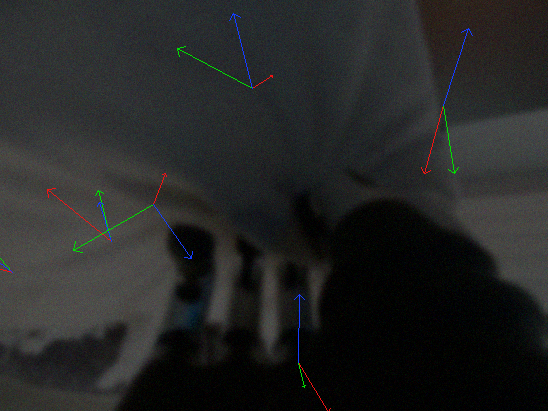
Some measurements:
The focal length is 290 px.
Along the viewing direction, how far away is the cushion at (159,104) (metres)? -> 0.096 metres
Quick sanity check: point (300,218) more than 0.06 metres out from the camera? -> Yes
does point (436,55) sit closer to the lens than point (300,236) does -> No
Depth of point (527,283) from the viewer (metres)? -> 0.862 metres
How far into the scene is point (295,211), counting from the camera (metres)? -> 0.111 metres
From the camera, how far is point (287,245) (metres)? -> 0.110 metres
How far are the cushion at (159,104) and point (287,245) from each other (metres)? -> 0.067 metres
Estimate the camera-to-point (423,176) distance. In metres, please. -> 0.129 metres
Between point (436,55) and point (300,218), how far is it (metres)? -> 0.659 metres
